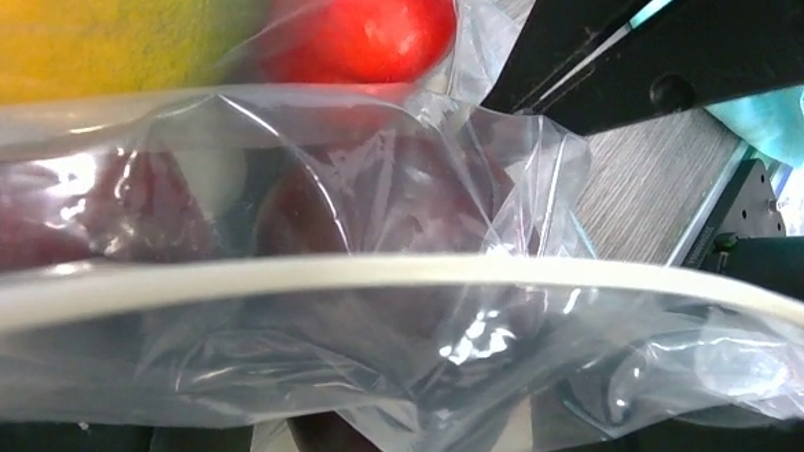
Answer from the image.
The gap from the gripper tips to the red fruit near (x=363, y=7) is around 76 millimetres.
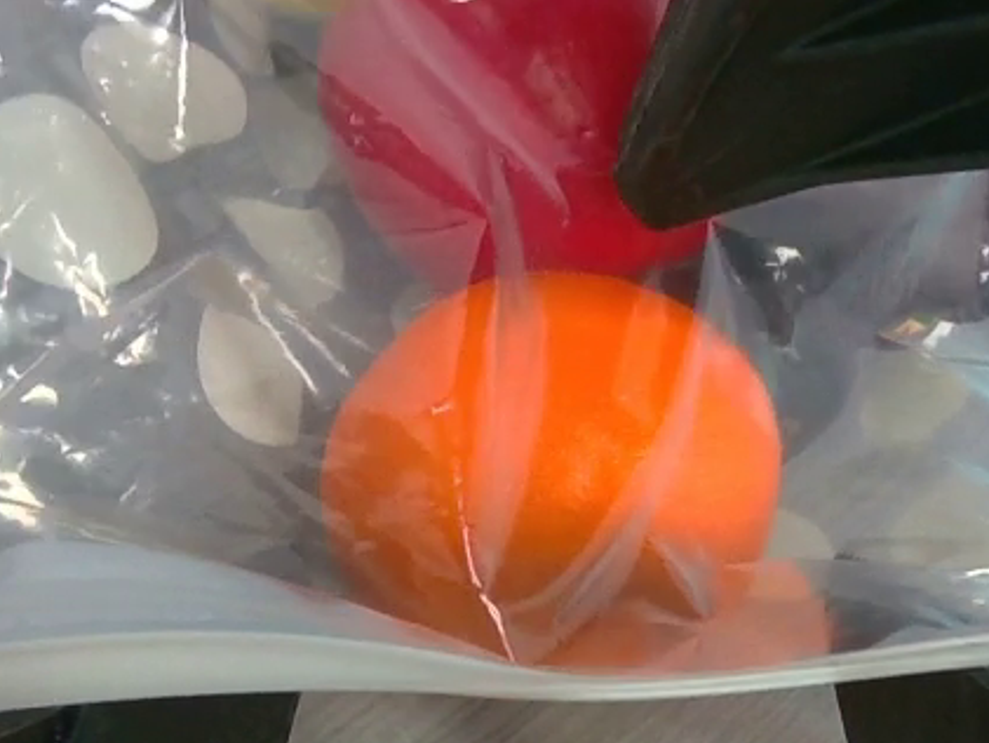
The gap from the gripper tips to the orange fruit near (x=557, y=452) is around 24 millimetres.
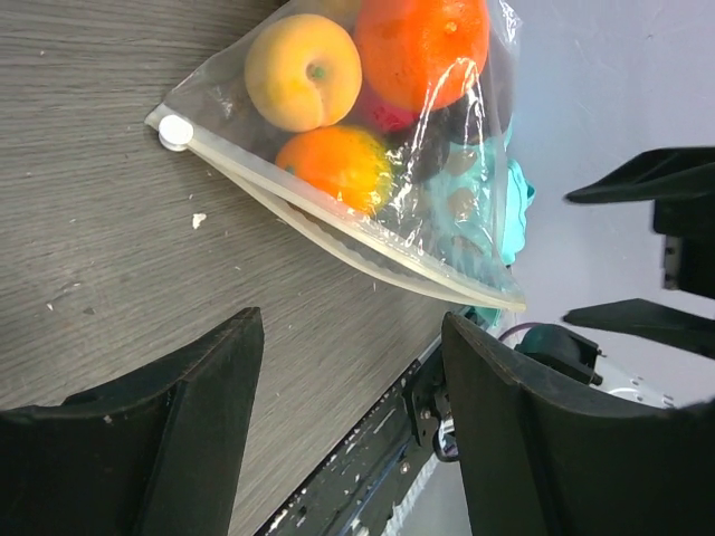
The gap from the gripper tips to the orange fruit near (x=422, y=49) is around 160 millimetres.
